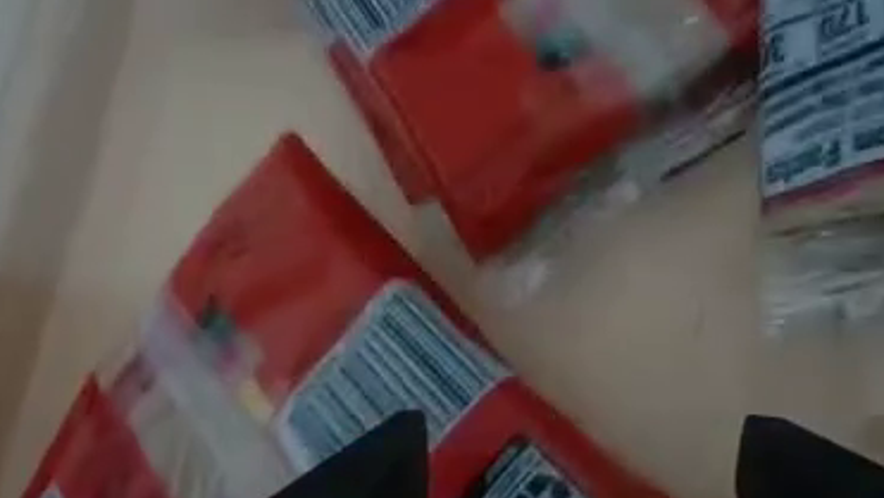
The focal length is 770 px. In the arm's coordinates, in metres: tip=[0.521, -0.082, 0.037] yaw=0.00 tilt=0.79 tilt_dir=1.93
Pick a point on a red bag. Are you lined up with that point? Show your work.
Red bag: pixel (534, 439)
Going straight down, the gripper lands at: (610, 463)
Error right in the picture ≈ -0.011 m
Error up in the picture ≈ 0.004 m
Picture right, in the arm's axes = (cos(yaw), sin(yaw)) = (cos(0.00), sin(0.00)) = (1.000, 0.000)
Picture up, in the arm's axes = (-sin(yaw), cos(yaw)) = (0.000, 1.000)
Move = error right × picture right + error up × picture up = -0.011 × (1.000, 0.000) + 0.004 × (0.000, 1.000) = (-0.011, 0.004) m
Target = tip + move = (0.521, -0.082) + (-0.011, 0.004) = (0.510, -0.078) m
Length of the move = √((-0.011)² + 0.004²) = 0.012 m
Lined up (within 0.02 m)? 0.012 < 0.02, so yes
